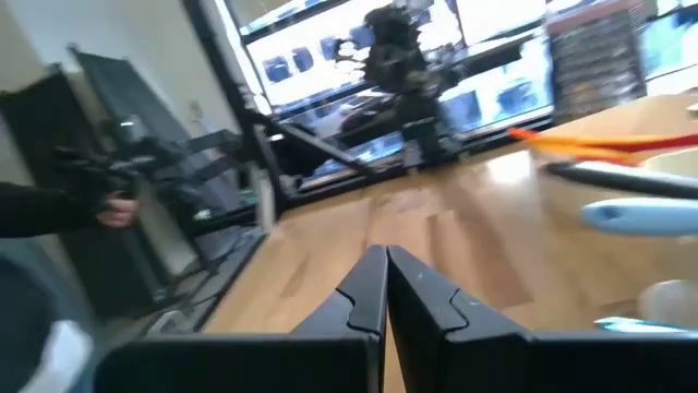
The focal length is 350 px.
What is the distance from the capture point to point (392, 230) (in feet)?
1.787

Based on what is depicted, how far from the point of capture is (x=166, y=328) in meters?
0.424

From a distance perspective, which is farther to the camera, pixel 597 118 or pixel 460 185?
pixel 460 185

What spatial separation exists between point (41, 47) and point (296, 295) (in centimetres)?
316.7

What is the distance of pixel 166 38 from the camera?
10.937 ft

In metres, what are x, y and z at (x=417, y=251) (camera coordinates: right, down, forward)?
(0.081, 0.072, 0.467)

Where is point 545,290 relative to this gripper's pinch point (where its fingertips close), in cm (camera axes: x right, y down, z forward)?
(16.6, 6.9, 21.7)

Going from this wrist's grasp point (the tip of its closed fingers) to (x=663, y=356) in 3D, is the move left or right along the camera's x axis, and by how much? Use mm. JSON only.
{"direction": "right", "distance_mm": 20}

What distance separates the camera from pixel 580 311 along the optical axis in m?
0.292

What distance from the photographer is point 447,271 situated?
1.328 feet

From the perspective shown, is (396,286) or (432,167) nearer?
(396,286)

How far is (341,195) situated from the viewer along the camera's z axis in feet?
2.562

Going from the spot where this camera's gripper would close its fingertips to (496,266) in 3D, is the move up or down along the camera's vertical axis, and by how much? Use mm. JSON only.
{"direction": "down", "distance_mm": 58}

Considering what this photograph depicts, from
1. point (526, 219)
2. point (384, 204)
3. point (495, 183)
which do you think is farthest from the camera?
point (384, 204)

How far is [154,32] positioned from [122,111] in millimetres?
1168

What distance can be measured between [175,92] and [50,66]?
1050mm

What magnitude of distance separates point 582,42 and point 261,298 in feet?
1.957

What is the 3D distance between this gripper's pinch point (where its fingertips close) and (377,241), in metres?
0.425

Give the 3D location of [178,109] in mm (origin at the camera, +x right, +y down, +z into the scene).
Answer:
(-1773, -869, 3508)

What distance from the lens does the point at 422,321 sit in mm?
69

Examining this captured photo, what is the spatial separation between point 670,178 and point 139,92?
11.323 feet

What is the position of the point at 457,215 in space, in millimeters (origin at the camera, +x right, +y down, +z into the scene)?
(149, 28, 515)

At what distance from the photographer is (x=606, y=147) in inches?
16.31

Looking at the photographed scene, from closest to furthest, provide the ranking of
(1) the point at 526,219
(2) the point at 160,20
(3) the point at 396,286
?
1. (3) the point at 396,286
2. (1) the point at 526,219
3. (2) the point at 160,20

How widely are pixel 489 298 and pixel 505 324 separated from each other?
310mm

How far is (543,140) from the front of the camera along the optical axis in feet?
1.379
